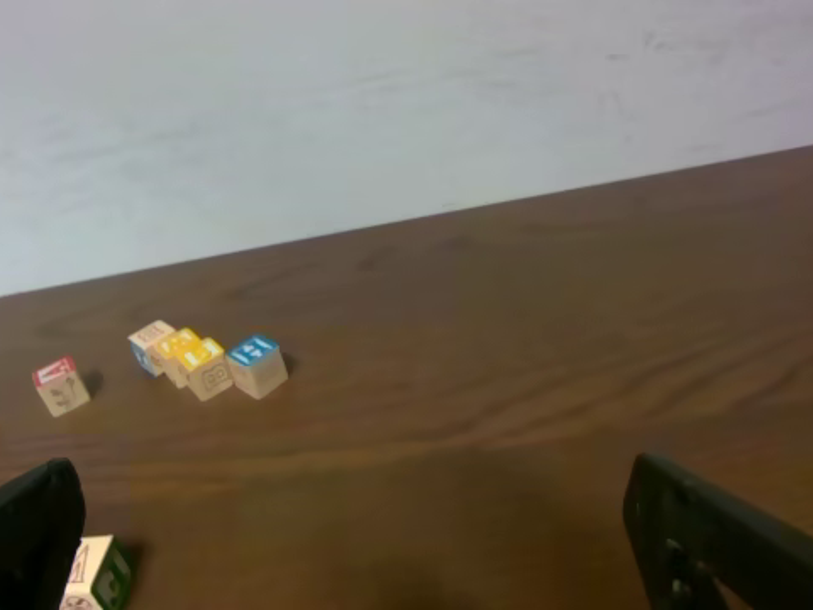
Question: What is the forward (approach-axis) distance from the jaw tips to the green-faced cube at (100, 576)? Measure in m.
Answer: 0.110 metres.

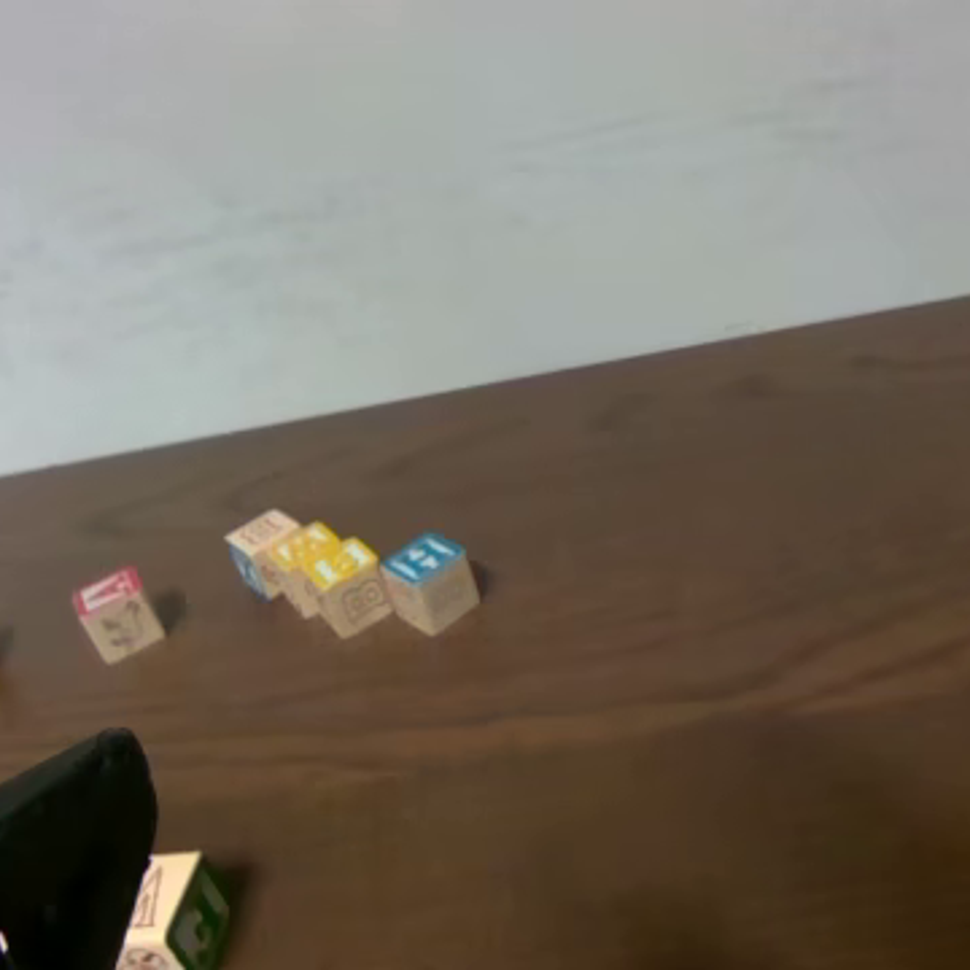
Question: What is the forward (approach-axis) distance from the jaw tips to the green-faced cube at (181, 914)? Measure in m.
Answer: 0.111 metres.

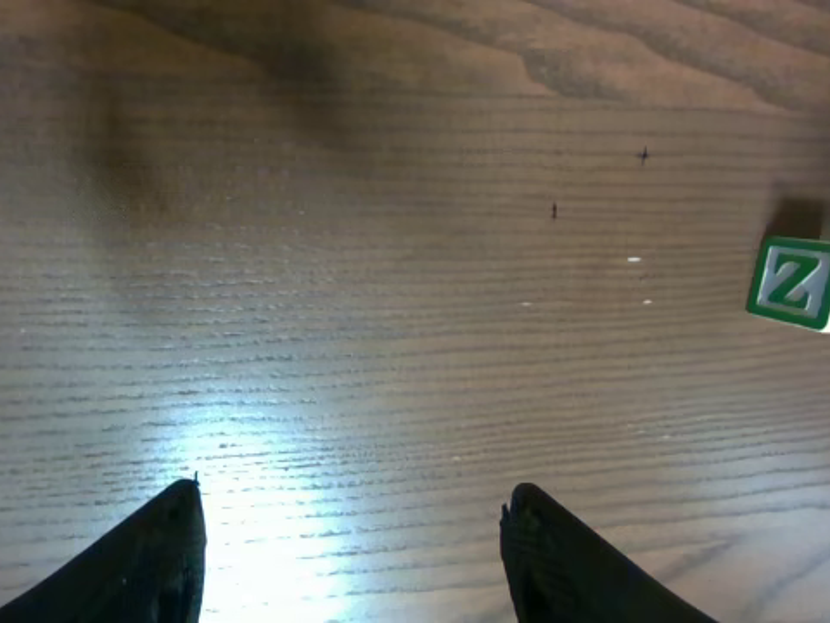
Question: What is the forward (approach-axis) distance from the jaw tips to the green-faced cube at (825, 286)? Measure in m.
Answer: 0.104 metres.

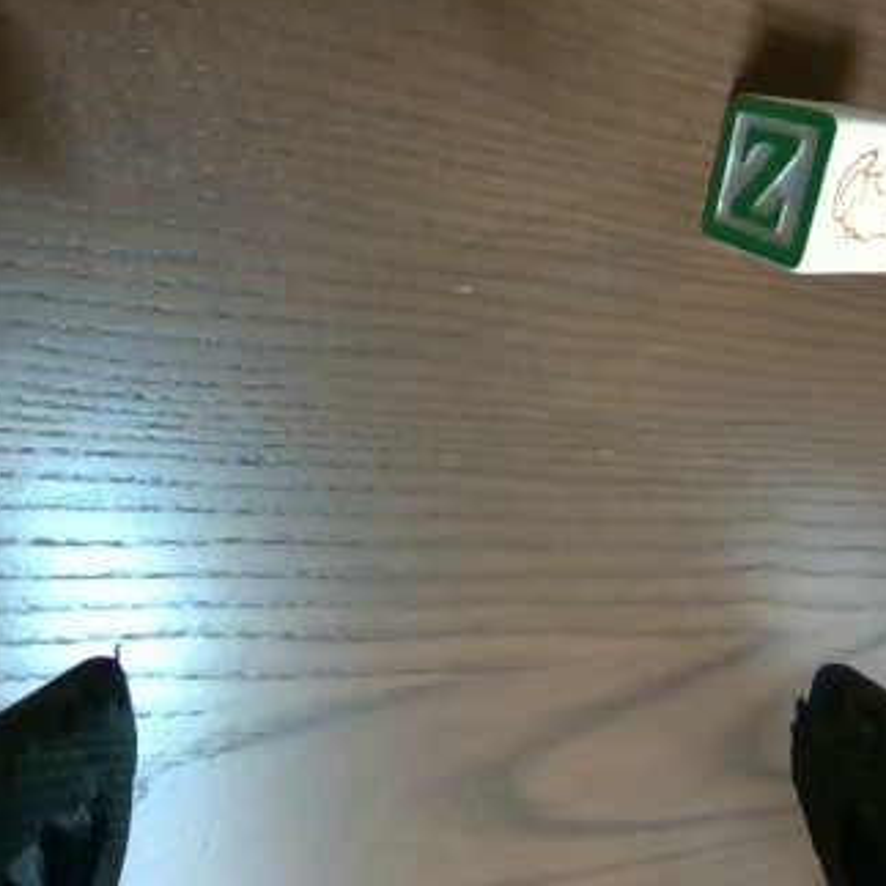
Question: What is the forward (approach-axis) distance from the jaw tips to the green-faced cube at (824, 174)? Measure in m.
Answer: 0.094 metres.

